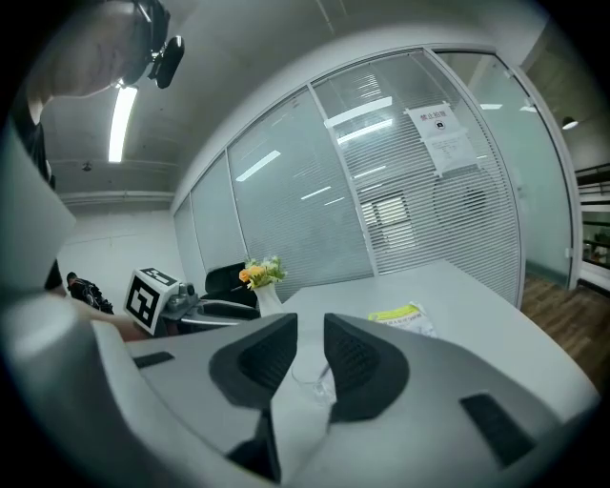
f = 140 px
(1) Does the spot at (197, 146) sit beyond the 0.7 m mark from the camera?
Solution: yes
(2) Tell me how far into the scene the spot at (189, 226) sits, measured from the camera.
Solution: 1.972 m
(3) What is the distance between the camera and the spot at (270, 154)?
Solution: 1.113 m
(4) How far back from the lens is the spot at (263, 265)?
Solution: 0.448 m
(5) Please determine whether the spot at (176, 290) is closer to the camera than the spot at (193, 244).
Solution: yes
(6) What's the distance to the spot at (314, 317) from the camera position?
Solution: 0.603 m
